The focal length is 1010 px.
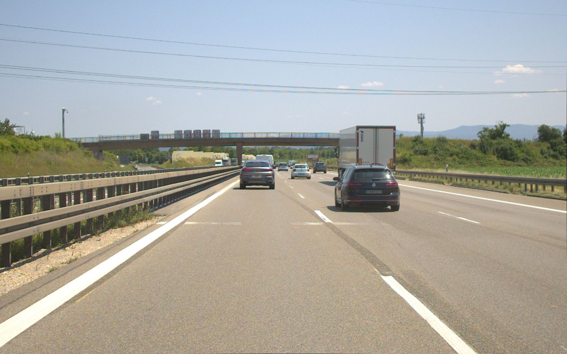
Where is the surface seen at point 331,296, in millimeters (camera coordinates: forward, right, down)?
(11225, 550, 1363)

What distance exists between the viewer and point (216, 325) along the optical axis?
943 centimetres

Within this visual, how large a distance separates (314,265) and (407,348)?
20.7 feet

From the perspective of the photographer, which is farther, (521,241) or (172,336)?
(521,241)

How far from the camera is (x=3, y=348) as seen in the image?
8071 mm

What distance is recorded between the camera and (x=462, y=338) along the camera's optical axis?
28.5 feet

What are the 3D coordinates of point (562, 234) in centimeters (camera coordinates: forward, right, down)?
(2078, 577, 126)

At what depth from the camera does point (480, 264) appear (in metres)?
14.9

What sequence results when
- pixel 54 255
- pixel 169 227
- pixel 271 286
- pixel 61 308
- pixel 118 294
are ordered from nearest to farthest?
pixel 61 308 < pixel 118 294 < pixel 271 286 < pixel 54 255 < pixel 169 227

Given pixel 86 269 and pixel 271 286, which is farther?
pixel 86 269

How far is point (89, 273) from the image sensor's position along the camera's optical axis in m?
13.3

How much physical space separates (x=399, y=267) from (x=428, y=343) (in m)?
5.93

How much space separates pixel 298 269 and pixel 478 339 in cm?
563

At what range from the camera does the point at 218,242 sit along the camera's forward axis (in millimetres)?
18654

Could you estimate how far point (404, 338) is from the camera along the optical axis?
8701 mm

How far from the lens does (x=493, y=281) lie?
41.9ft

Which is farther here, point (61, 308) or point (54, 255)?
point (54, 255)

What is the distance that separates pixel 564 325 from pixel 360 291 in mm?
2956

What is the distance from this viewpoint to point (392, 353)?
26.2 ft

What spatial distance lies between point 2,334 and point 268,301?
3110 mm

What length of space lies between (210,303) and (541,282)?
4.56m

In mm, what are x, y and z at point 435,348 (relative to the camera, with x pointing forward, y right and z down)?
(8308, 1260, 1427)

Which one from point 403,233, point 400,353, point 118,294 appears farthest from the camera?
point 403,233
